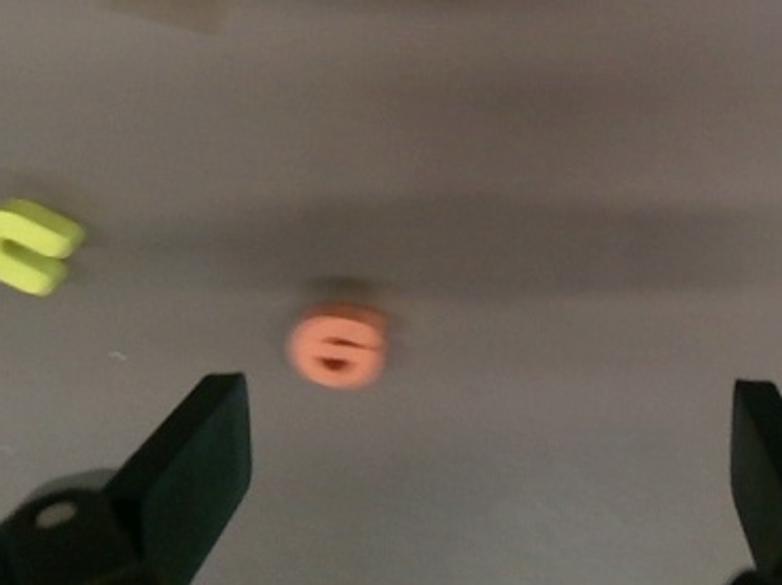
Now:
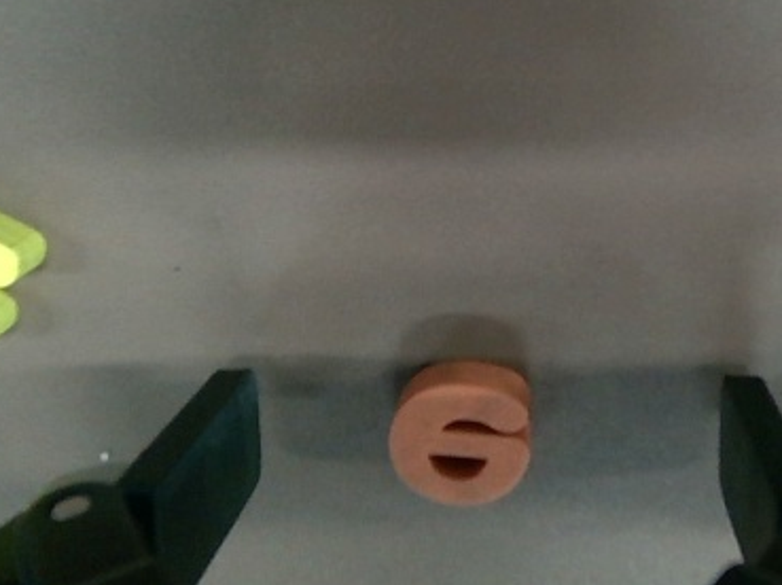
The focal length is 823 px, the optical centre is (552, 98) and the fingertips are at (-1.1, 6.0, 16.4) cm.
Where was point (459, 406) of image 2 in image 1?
[335, 330]
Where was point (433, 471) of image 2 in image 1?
[319, 366]
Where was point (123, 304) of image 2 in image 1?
[134, 267]
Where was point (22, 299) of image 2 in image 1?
[70, 264]
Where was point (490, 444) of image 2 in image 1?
[357, 353]
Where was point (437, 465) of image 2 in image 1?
[322, 363]
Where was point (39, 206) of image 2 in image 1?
[77, 208]
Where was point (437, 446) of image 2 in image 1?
[321, 352]
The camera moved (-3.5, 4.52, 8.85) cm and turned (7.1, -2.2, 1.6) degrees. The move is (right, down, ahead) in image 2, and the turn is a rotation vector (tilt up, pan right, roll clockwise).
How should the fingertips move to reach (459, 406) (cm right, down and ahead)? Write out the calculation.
Same point in image 1: (335, 330)
Lens distortion: small
Corrected for the turn = (335, 330) rotated by (-7.1, 2.2, -1.6) degrees = (368, 448)
Parallax in x = 368 - 459 = -91 px
Pixels from centre = 368 - 552 = -184 px
Depth = (focal length * move right - pixels from centre * move ahead) / parallax = (823 * (-3.5) - (-184) * 8.85) / (-91) = (-2880.5 - (-1628.4)) / (-91) = -1252.1 / (-91) = 13.8 cm
Right of the camera = (x - centre x) * depth / focal length = (459 - 552) * 13.8 / 823 = -1.6 cm
Down from the camera = (y - centre y) * depth / focal length = (406 - 98) * 13.8 / 823 = 5.2 cm
From the fingertips = (right, down, depth) - fingertips = (-1.6, 5.2, 13.8) - (-1.1, 6.0, 16.4) = (-0.5, -0.8, -2.6) cm
Between the fingers? maybe
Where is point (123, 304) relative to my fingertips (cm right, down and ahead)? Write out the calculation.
Same point in image 1: (134, 267)
Lens distortion: small
Corrected for the turn = (134, 267) rotated by (-7.1, 2.2, -1.6) degrees = (166, 384)
Parallax in y = 384 - 304 = 80 px
Pixels from centre = 384 - 98 = 286 px
Depth = (focal length * move down - pixels from centre * move ahead) / parallax = (823 * 4.52 - 286 * 8.85) / 80 = (3719.96 - 2531.1) / 80 = 1188.86 / 80 = 14.9 cm
Right of the camera = (x - centre x) * depth / focal length = (123 - 552) * 14.9 / 823 = -7.8 cm
Down from the camera = (y - centre y) * depth / focal length = (304 - 98) * 14.9 / 823 = 3.7 cm
From the fingertips = (right, down, depth) - fingertips = (-7.8, 3.7, 14.9) - (-1.1, 6.0, 16.4) = (-6.7, -2.3, -1.5) cm
Between the fingers? no
